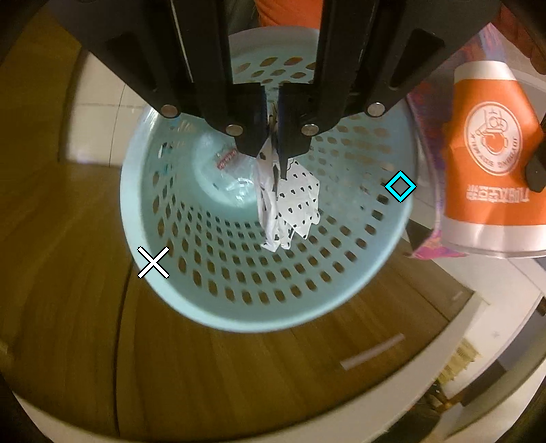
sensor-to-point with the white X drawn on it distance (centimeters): 13
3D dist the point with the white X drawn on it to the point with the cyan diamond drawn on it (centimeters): 25
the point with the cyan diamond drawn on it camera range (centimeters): 20
